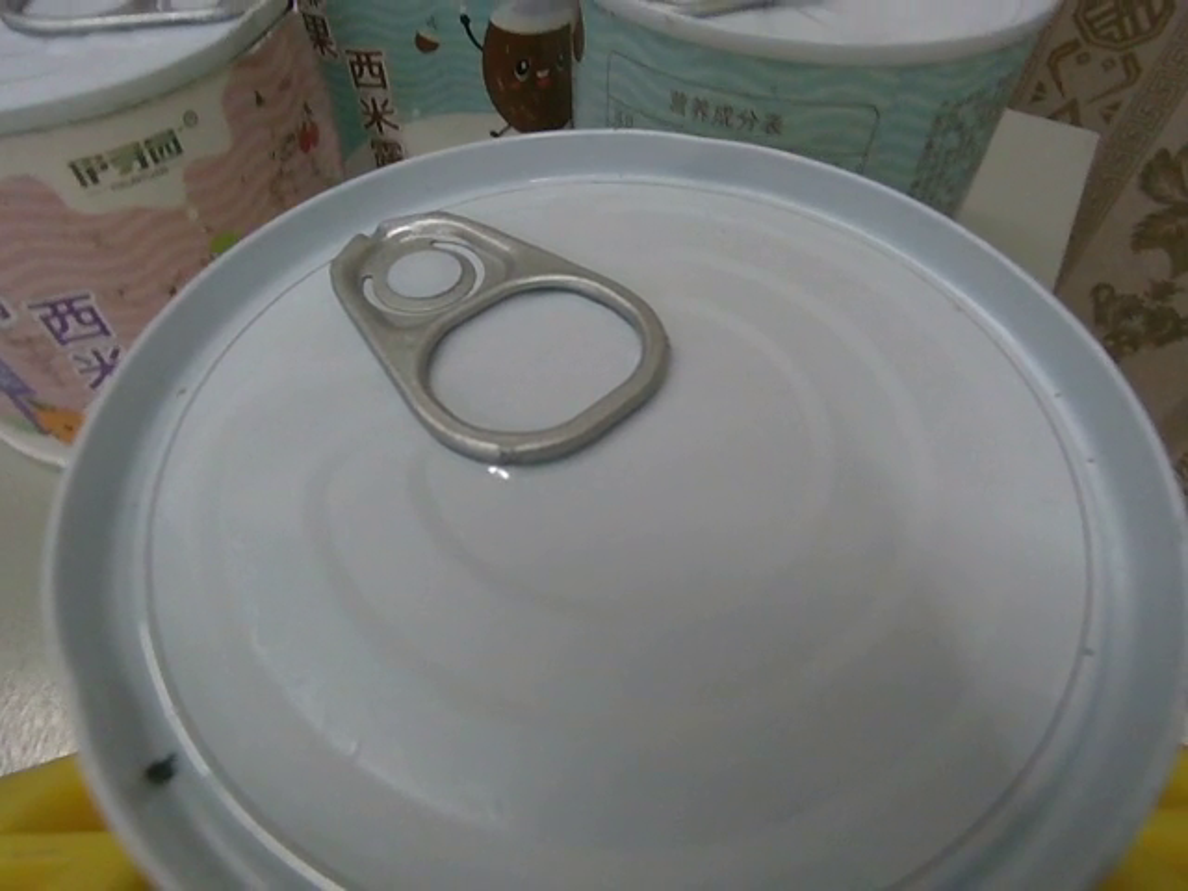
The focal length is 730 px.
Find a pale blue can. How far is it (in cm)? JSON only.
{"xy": [904, 116], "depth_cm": 9.7}
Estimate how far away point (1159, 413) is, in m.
0.359
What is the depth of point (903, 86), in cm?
9.4
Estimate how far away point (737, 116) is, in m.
0.099
